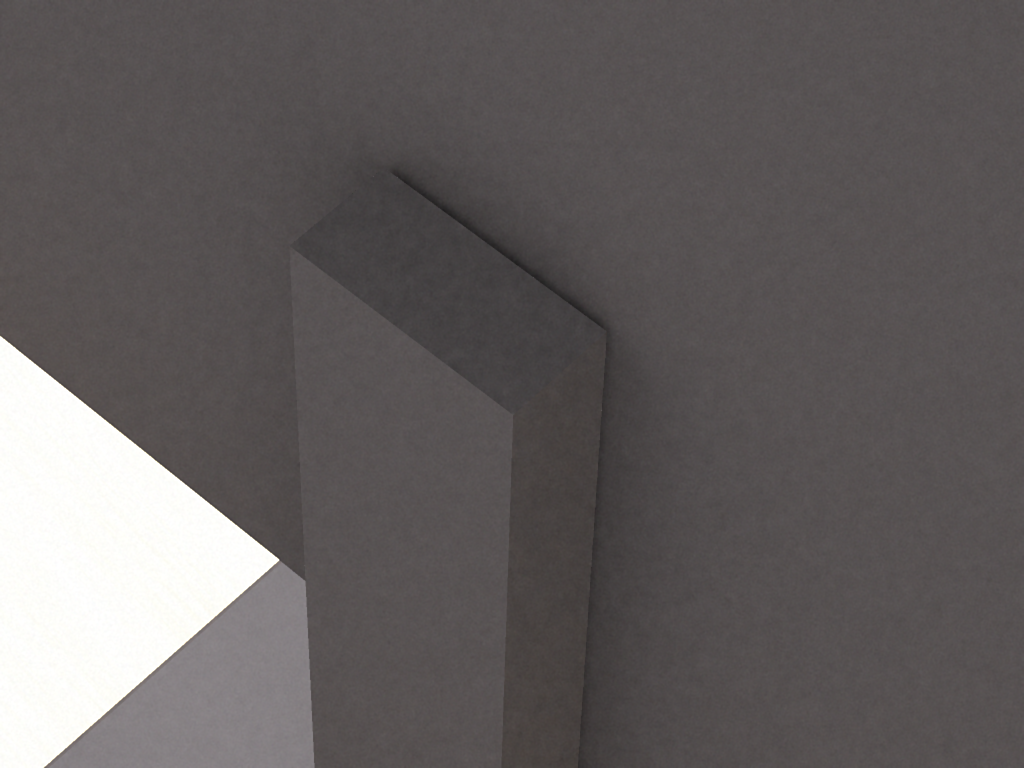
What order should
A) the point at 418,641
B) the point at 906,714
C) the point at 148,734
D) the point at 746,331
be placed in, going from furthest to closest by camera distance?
the point at 148,734 > the point at 418,641 > the point at 906,714 > the point at 746,331

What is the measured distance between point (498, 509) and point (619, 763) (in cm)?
11.7

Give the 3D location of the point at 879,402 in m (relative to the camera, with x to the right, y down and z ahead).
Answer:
(0.061, 0.003, 0.625)

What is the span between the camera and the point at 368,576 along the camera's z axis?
75.1cm

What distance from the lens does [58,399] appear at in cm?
100.4

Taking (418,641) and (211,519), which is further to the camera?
(211,519)

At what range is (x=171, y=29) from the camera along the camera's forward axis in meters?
0.72

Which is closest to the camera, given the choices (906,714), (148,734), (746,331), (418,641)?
(746,331)

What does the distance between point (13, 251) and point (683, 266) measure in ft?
0.81

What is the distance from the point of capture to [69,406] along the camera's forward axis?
1002 millimetres

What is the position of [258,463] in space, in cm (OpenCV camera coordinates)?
(-5.6, 1.7, 82.4)

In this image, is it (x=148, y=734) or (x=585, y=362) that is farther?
(x=148, y=734)

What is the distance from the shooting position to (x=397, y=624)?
0.76 m

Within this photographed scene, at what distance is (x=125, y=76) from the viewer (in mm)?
750

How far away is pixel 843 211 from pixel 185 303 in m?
0.23

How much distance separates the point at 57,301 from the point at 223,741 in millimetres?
141

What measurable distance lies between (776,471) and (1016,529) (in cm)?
5.8

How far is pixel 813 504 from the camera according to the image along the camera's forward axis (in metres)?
0.66

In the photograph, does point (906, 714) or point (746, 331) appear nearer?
point (746, 331)

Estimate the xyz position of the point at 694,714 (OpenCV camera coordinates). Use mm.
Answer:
(36, 66, 749)

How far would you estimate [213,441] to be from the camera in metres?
0.83

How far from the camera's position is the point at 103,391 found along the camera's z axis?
861 mm
